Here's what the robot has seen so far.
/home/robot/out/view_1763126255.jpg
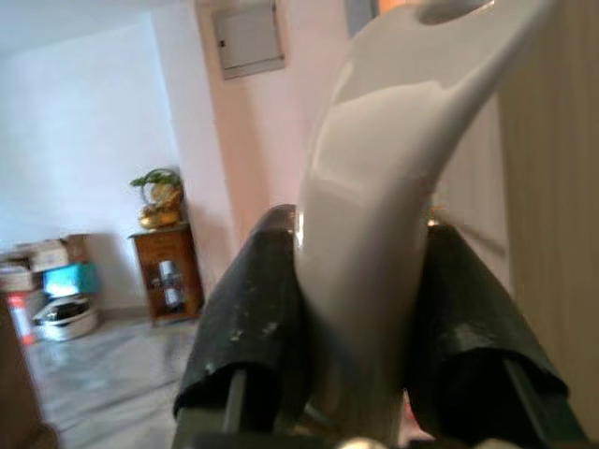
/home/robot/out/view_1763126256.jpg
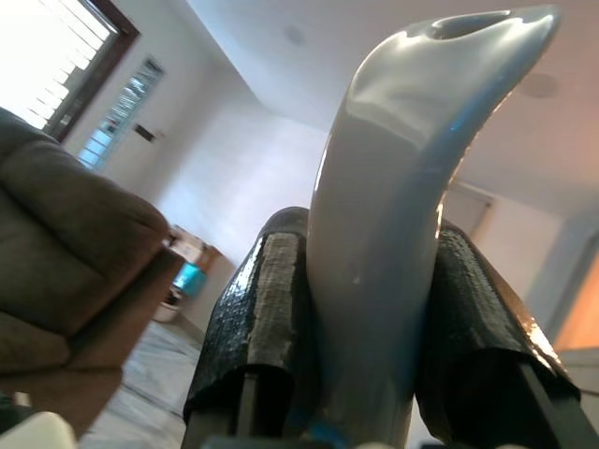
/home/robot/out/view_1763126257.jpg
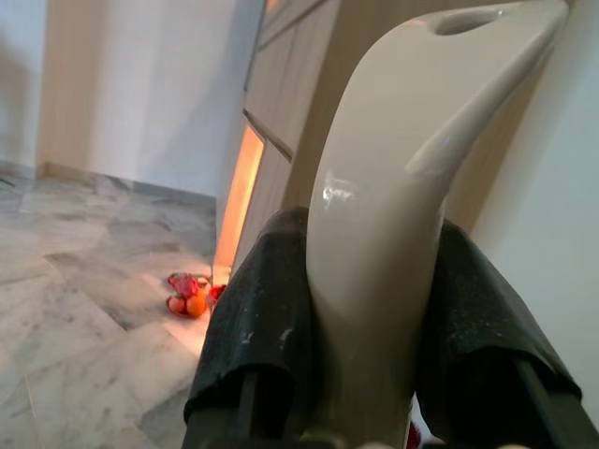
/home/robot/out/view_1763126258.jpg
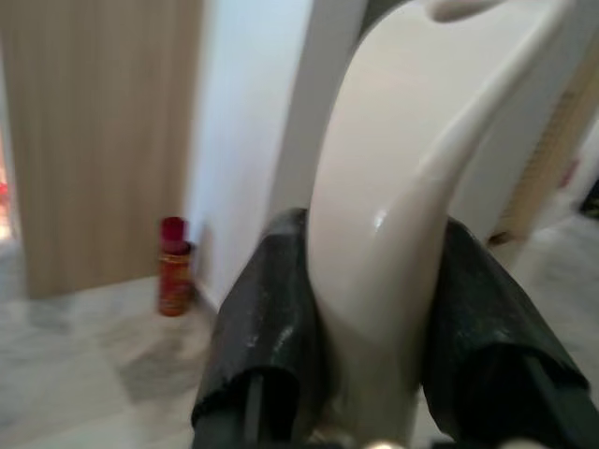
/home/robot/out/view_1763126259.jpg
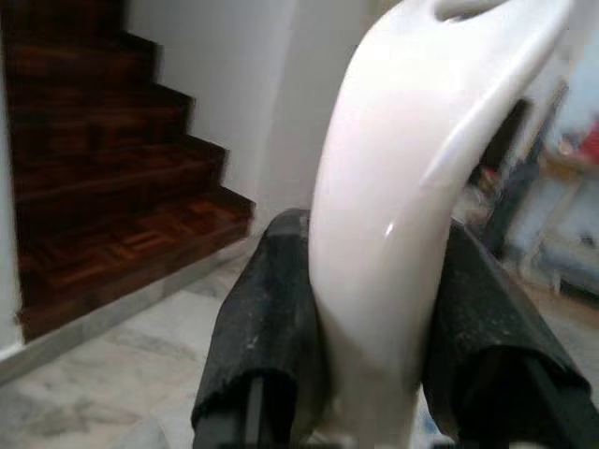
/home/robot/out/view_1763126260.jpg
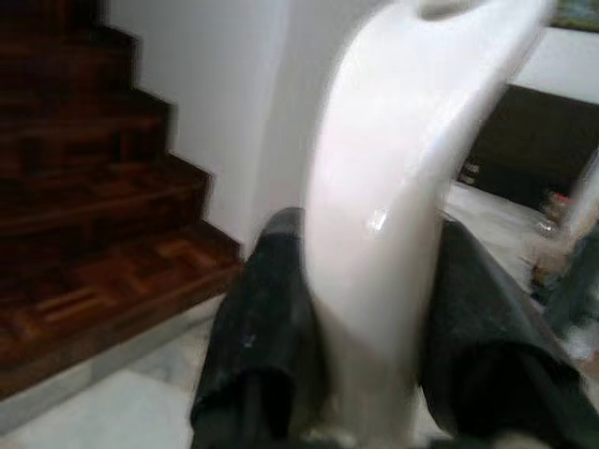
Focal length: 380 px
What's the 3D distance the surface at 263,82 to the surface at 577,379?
39.5 inches
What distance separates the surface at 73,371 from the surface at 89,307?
5.6 inches
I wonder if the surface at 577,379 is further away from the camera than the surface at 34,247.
no
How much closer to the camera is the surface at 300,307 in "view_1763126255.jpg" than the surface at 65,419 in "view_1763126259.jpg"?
31.2 inches
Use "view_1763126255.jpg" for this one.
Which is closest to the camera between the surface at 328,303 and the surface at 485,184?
the surface at 328,303
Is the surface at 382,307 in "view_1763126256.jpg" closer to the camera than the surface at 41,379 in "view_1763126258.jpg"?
yes
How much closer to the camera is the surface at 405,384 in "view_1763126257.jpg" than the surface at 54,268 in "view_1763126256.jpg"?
34.7 inches
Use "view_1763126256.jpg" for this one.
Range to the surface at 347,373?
2.6 inches
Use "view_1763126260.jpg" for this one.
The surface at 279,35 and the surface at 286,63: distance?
2.8 inches
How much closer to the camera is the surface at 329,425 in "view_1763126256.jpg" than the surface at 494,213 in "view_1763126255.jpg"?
27.4 inches
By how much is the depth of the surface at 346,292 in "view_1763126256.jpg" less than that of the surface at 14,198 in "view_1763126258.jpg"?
35.6 inches
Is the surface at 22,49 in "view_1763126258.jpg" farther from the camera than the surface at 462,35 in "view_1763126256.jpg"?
yes
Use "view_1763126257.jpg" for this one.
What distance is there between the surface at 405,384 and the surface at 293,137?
30.5 inches
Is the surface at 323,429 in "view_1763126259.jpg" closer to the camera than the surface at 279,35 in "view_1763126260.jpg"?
yes
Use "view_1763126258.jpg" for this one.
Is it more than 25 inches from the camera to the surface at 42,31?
yes
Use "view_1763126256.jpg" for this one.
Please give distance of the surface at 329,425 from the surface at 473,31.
2.8 inches
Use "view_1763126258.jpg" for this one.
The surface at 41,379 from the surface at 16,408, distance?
3.0 inches
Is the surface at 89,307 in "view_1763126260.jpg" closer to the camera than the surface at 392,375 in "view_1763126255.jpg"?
no
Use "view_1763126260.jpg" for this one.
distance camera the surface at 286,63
38.3 inches
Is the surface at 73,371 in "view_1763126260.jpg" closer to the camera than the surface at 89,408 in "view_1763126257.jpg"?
yes
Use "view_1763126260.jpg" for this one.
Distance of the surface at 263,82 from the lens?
38.9 inches
